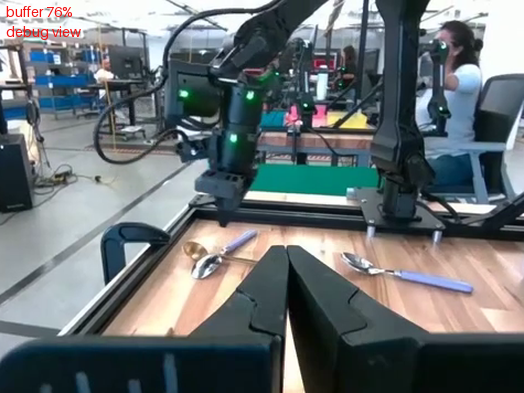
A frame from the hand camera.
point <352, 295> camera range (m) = 0.07
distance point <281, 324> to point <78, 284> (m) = 2.22
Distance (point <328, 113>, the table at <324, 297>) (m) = 2.02
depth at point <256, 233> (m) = 0.61
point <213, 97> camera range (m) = 0.45
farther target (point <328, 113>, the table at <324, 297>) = point <328, 113>
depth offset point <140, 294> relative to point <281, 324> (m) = 0.37
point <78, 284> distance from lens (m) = 1.96
